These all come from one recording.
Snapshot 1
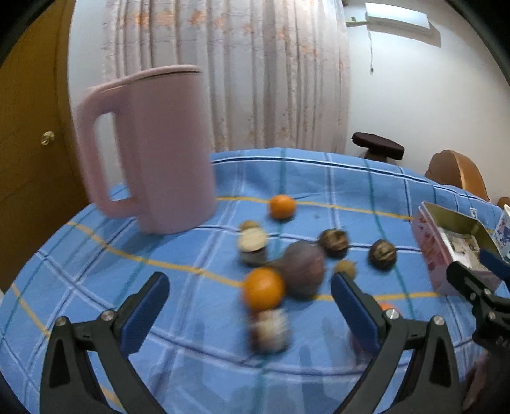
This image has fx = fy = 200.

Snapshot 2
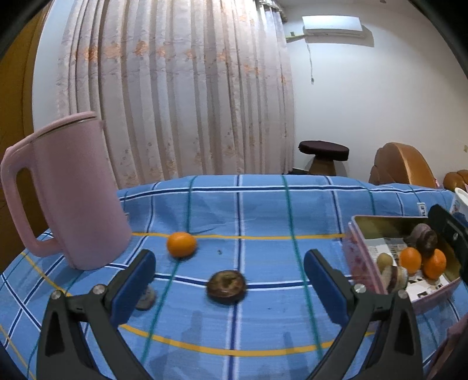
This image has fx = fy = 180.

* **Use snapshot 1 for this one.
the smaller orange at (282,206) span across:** 0.040 m
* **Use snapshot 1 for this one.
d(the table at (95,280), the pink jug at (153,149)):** 0.174 m
